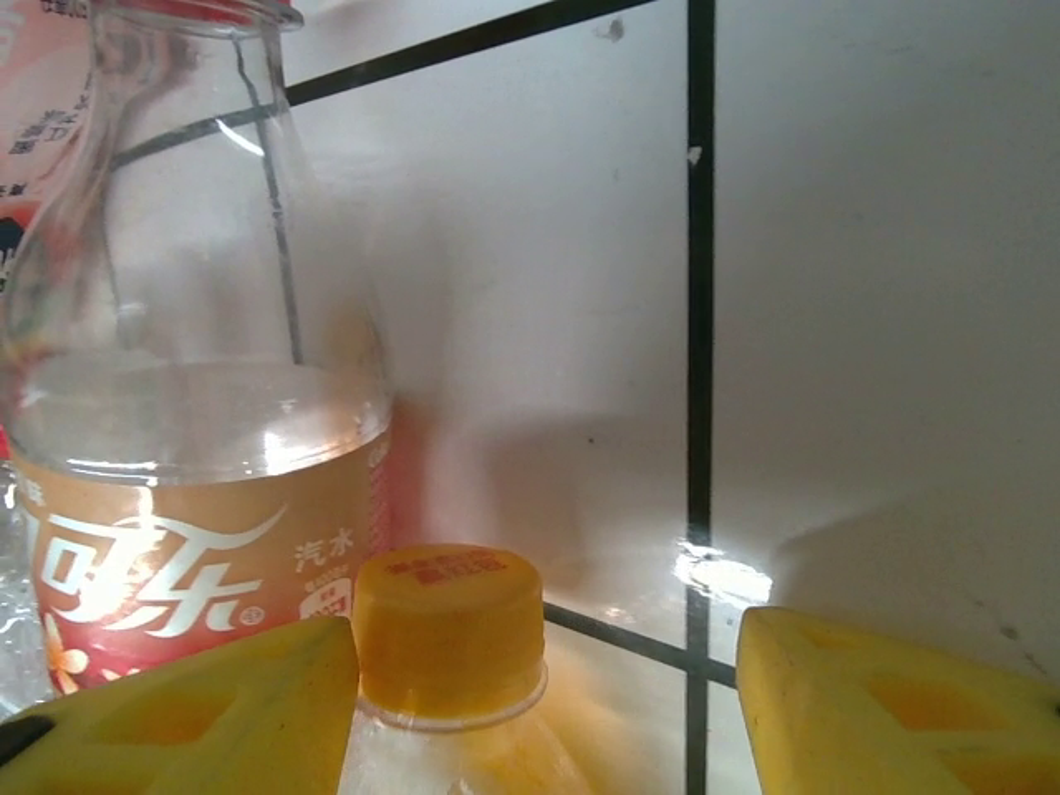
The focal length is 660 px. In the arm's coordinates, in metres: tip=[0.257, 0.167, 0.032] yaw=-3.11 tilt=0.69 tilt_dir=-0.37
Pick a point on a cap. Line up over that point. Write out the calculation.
Cap: pixel (448, 630)
Where the gripper would land: (544, 645)
Offset right in the image ≈ -0.008 m
Offset up in the image ≈ 0.005 m
Image right, in the arm's axes = (cos(yaw), sin(yaw)) = (cos(-3.11), sin(-3.11)) = (-1.000, -0.032)
Image up, in the arm's axes = (-sin(yaw), cos(yaw)) = (0.032, -1.000)
Move = offset right × image right + offset up × image up = -0.008 × (-1.000, -0.032) + 0.005 × (0.032, -1.000) = (0.008, -0.005) m
Goal = tip + move = (0.257, 0.167) + (0.008, -0.005) = (0.265, 0.162) m
Length of the move = √(0.008² + (-0.005)²) = 0.009 m
Lined up before the move (within 0.02 m)? 0.009 < 0.02, so yes
